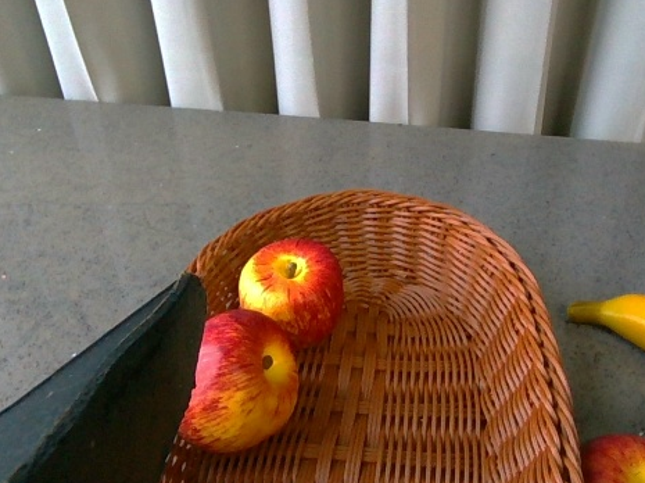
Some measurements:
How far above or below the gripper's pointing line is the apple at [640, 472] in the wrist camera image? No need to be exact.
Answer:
Down by 18 centimeters.
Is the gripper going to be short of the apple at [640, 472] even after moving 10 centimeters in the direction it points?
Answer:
No.
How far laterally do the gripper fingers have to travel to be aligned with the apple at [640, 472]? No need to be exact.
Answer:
Right by 12 centimeters.
